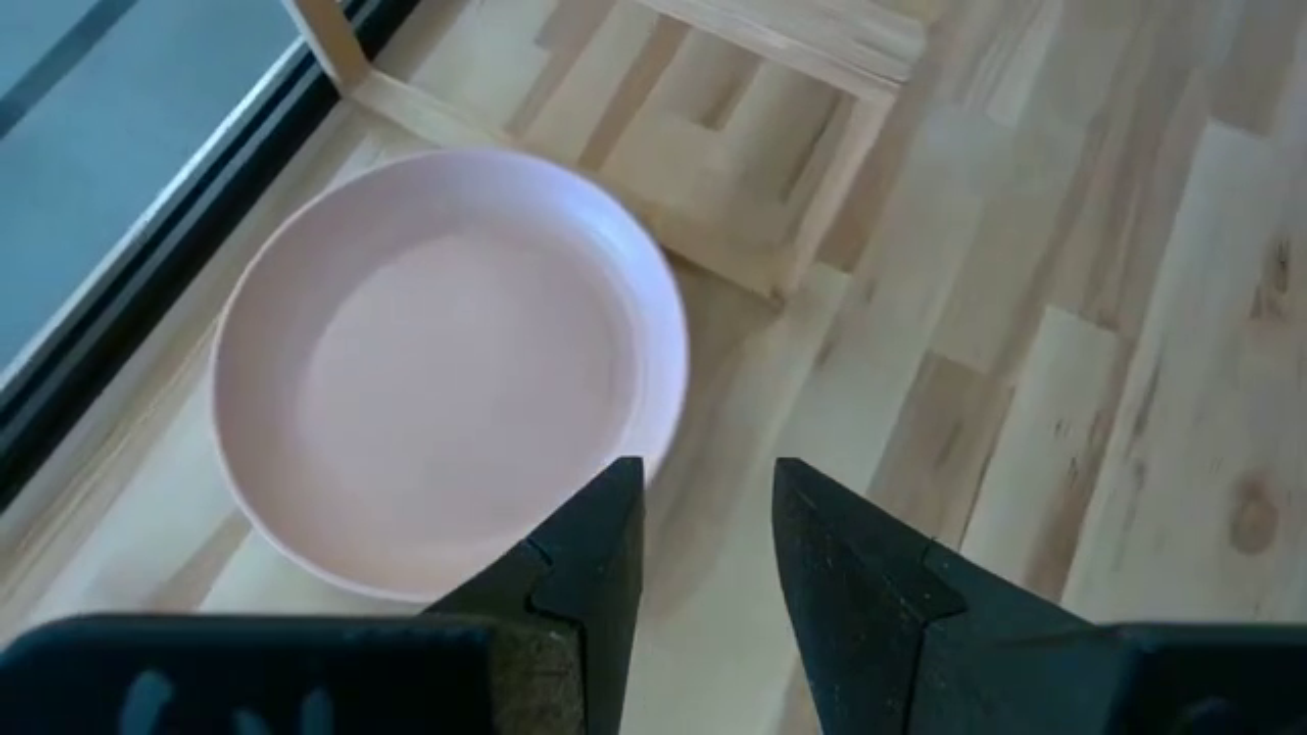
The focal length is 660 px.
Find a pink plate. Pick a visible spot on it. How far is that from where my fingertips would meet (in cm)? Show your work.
Where the fingertips would meet: pixel (718, 489), depth ≈ 11.0 cm
Pink plate: pixel (452, 350), depth ≈ 30.0 cm
Ahead = object depth - fingertip depth = 30.0 - 11.0 = 19.0 cm
Right of the fingertips ≈ -10.3 cm
Down from the fingertips ≈ -3.0 cm
Straight-line distance = sqrt(ahead^2 + right^2 + down^2) = sqrt(19.0^2 + (-10.3)^2 + (-3.0)^2) = 21.8 cm
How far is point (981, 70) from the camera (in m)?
0.356
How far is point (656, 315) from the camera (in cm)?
28.7
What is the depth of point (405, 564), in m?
0.271
